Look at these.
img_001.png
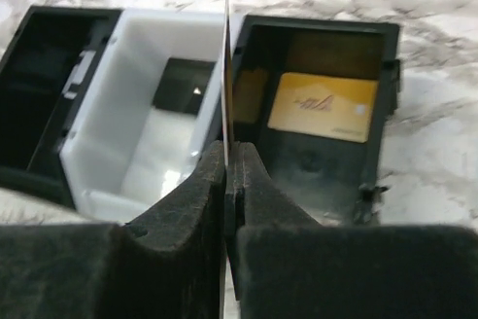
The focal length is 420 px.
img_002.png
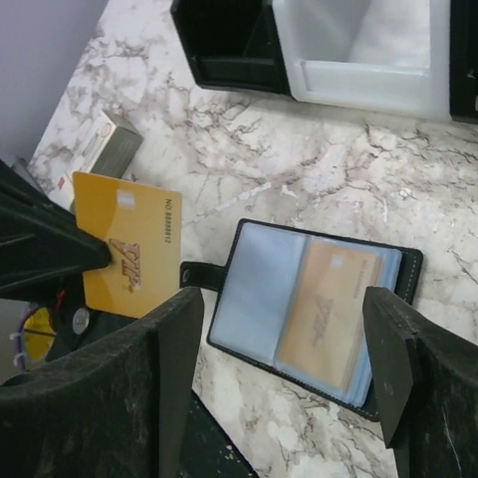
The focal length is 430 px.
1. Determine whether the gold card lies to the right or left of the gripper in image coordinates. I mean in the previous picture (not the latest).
right
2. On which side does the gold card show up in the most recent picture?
left
